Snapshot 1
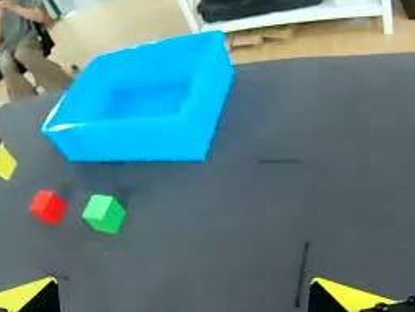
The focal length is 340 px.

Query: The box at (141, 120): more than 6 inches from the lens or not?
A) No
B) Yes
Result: B
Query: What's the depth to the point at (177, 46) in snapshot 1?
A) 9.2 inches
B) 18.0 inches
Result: B
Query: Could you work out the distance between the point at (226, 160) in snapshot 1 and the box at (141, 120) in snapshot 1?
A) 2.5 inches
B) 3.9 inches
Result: B
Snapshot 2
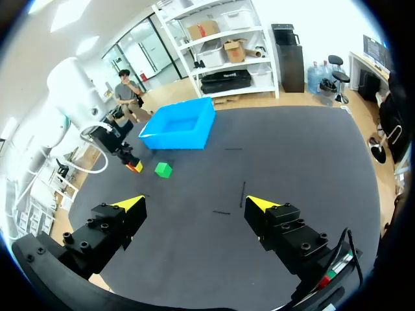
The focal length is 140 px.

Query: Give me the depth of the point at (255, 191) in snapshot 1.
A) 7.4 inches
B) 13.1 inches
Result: B
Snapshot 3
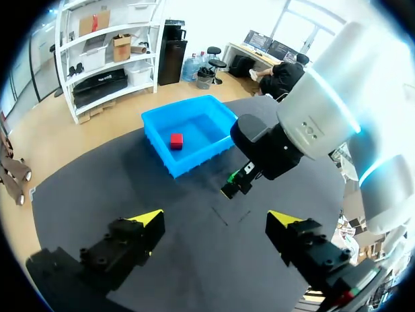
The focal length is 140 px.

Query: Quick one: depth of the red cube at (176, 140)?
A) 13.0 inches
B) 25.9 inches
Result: A
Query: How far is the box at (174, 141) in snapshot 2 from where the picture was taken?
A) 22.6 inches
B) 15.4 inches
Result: B
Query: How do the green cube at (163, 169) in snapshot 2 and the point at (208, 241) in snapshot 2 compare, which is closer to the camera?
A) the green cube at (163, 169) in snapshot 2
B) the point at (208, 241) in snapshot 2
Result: B
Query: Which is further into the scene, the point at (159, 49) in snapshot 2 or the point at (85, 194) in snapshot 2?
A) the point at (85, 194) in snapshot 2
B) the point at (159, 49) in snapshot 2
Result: B
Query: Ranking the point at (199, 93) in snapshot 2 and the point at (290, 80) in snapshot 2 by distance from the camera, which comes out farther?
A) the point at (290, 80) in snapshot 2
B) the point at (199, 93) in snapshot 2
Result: B
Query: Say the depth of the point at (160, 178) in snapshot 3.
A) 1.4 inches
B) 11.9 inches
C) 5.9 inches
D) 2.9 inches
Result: B
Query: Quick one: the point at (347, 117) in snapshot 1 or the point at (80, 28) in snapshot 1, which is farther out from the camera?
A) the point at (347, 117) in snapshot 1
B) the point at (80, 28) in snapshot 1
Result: B
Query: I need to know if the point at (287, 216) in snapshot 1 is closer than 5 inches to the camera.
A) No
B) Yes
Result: A
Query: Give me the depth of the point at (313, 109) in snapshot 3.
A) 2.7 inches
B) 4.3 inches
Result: B
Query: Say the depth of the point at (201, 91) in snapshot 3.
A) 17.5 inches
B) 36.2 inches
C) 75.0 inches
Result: C
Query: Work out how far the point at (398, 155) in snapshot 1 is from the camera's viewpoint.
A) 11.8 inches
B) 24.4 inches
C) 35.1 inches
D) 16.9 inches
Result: A
